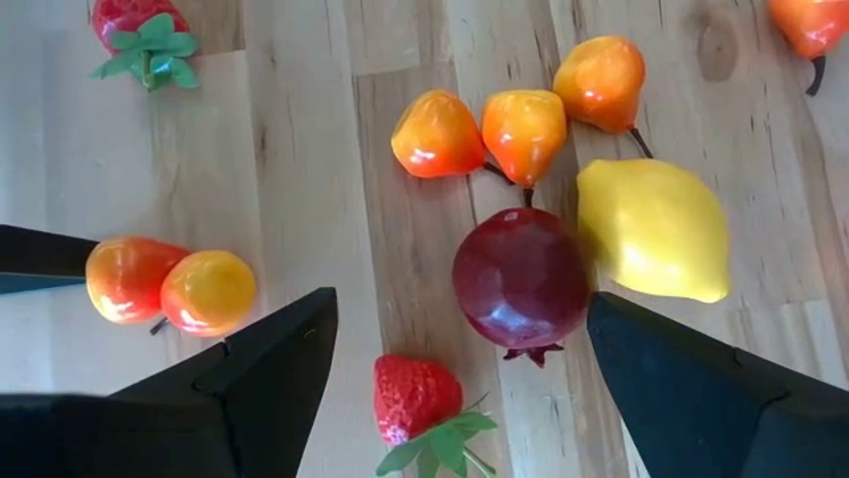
Operator: Would the strawberry remain out ahead of the end effector after it moves 0.4in forward? (yes/no)
Robot: Yes.
Operator: The dark-red plum closer than 0.54in to the fingertips? (yes/no)
Robot: No.
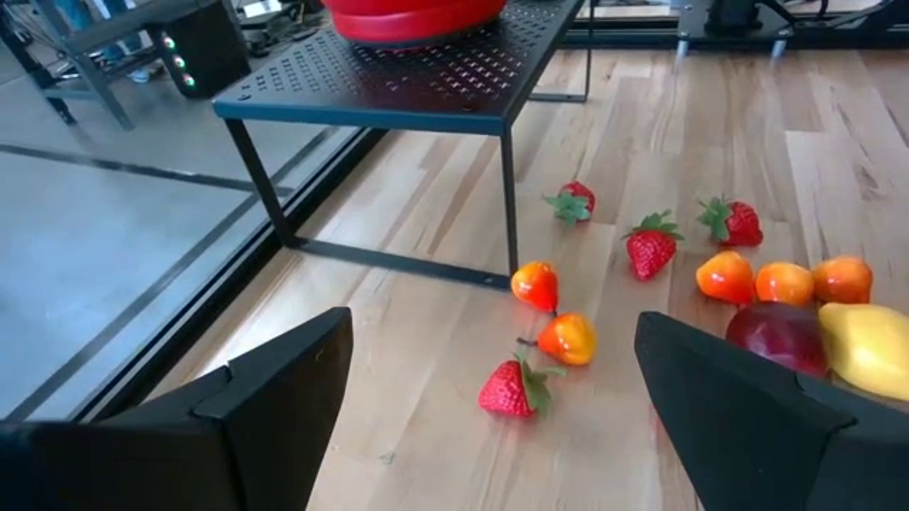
Operator: Would the plum at 774,334 remain out ahead of the end effector after it moves 2in forward? (yes/no)
Robot: Yes.
